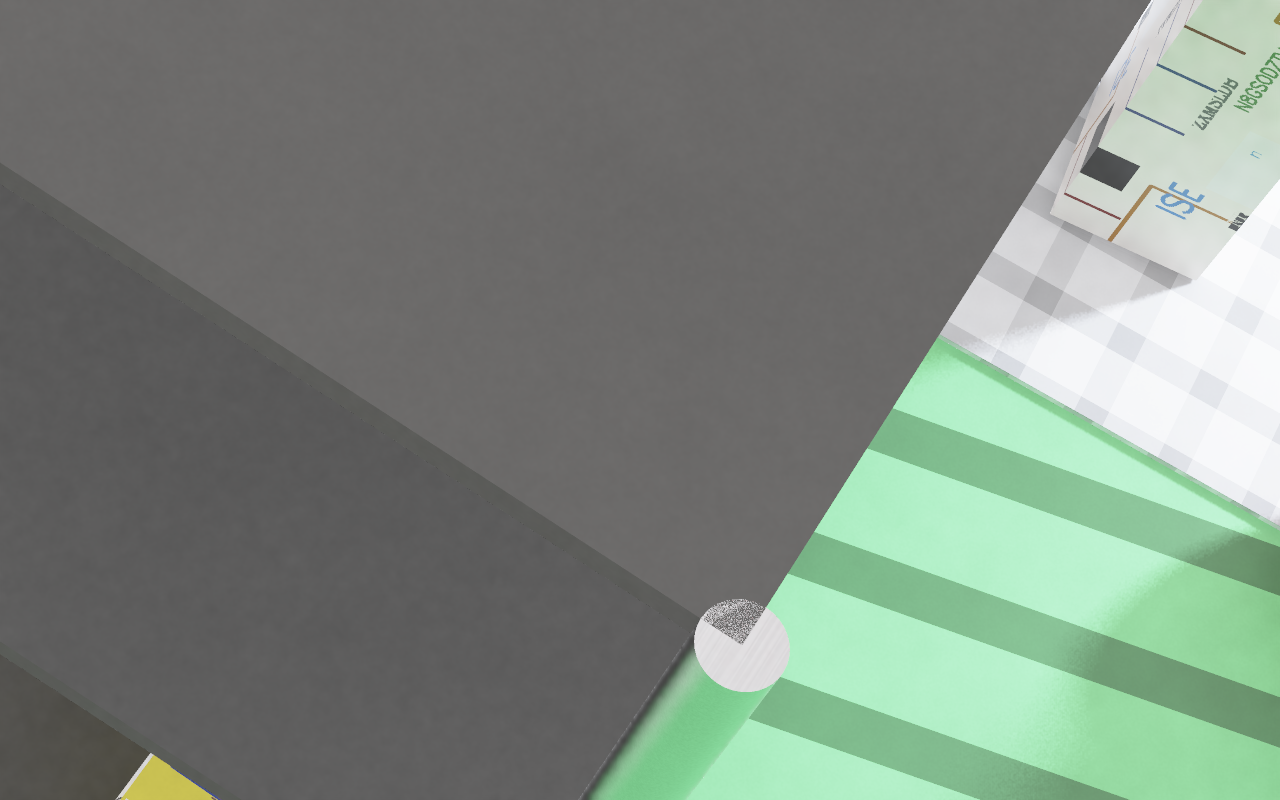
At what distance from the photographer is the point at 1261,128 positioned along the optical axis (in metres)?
0.985

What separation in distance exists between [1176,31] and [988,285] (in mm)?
103

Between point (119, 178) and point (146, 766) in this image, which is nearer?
point (119, 178)

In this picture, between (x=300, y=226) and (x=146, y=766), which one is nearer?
(x=300, y=226)

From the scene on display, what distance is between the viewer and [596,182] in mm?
497

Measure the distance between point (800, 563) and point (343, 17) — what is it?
1.704 ft

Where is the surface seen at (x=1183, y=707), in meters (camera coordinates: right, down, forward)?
(0.138, 0.078, 1.011)

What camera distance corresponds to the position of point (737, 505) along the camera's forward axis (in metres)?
0.484

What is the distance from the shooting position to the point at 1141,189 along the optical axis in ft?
3.374

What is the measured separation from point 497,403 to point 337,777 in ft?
0.508

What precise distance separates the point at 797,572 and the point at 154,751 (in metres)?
0.399

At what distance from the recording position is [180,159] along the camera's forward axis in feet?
1.593

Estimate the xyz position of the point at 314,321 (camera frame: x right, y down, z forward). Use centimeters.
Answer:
(-3.9, -1.0, 48.1)

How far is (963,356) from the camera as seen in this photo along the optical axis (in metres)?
1.036

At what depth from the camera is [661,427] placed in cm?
48.5

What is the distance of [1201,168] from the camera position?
1.010m

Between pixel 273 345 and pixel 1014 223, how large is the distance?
59.2cm

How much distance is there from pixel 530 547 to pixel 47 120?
17.9 cm

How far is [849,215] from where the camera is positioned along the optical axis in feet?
1.649

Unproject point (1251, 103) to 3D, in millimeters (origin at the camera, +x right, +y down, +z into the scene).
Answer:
(151, -73, 977)

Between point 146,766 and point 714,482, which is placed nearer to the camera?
point 714,482
